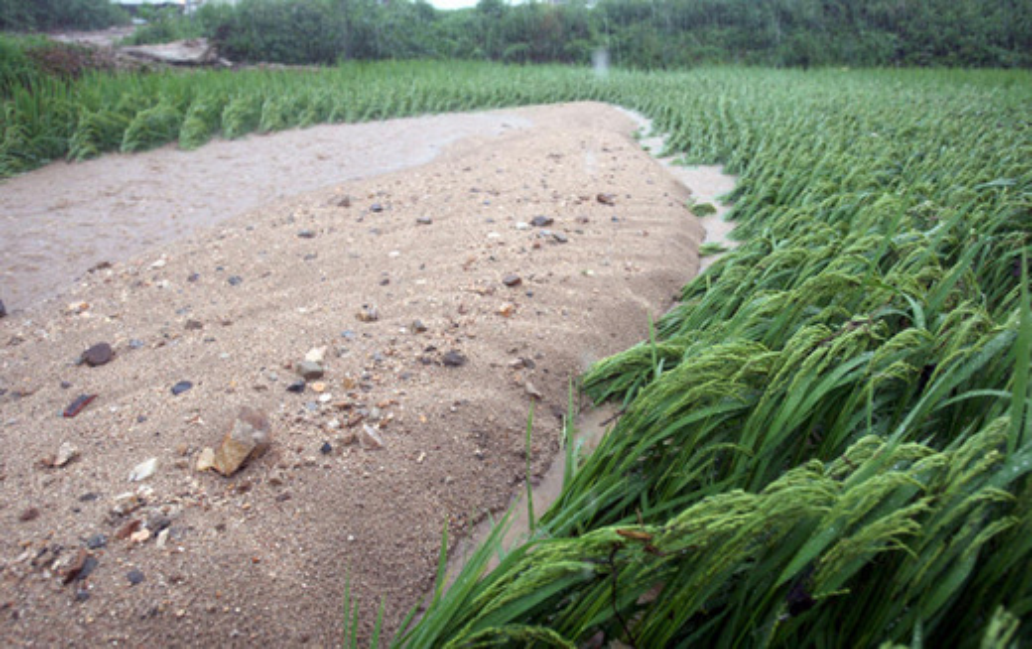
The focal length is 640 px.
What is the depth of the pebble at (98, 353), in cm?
267.6
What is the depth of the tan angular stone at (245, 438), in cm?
201.0
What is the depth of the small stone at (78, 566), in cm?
165.5
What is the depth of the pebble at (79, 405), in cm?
233.2
